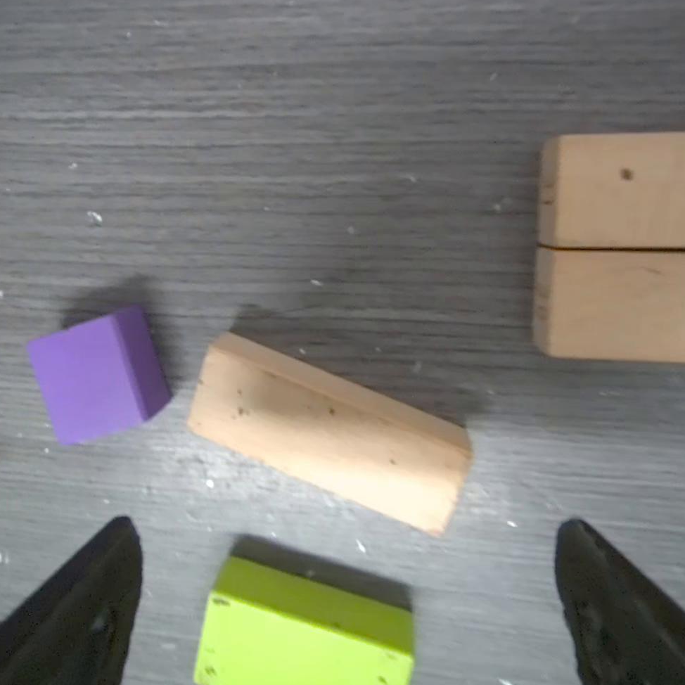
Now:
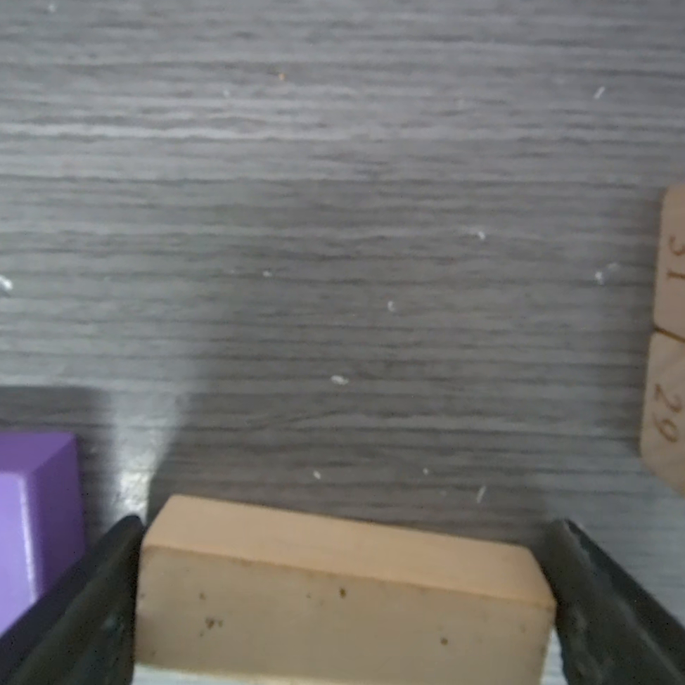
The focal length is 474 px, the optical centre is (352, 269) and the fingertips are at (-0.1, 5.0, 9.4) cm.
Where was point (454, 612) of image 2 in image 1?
[402, 442]
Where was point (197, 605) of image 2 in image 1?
[235, 397]
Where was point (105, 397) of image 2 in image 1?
[160, 294]
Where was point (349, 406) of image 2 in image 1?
[323, 302]
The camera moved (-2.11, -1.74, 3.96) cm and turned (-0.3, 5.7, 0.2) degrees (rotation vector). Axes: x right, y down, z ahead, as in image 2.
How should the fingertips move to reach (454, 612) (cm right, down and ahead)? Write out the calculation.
Same point in image 1: (402, 442)
Lens distortion: small
Corrected for the turn = (402, 442) rotated by (0.3, -5.7, -0.2) degrees = (355, 438)
Shift in y = 438 − 612 = -174 px
Pixels from centre = 438 − 269 = 169 px
Depth = (focal length × move down − pixels from centre × move ahead) / shift = (474 × (-1.74) − 169 × 3.96) / (-174) = (-824.76 − 669.24) / (-174) = -1494 / (-174) = 8.6 cm
Right of the camera ≈ 1.9 cm
Down from the camera ≈ 5.8 cm
Offset = (right, down, depth) − fingertips = (1.9, 5.8, 8.6) − (-0.1, 5.0, 9.4) = (2.0, 0.8, -0.8) cm
Between the fingers? yes
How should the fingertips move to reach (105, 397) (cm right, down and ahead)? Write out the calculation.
Same point in image 1: (160, 294)
Lens distortion: small
Corrected for the turn = (160, 294) rotated by (0.3, -5.7, -0.2) degrees = (103, 293)
Shift in y = 293 − 397 = -104 px
Pixels from centre = 293 − 269 = 24 px
Depth = (focal length × move down − pixels from centre × move ahead) / shift = (474 × (-1.74) − 24 × 3.96) / (-104) = (-824.76 − 95.04) / (-104) = -919.8 / (-104) = 8.8 cm
Right of the camera ≈ -4.6 cm
Down from the camera ≈ 2.2 cm
Offset = (right, down, depth) − fingertips = (-4.6, 2.2, 8.8) − (-0.1, 5.0, 9.4) = (-4.5, -2.8, -0.6) cm
Between the fingers? no
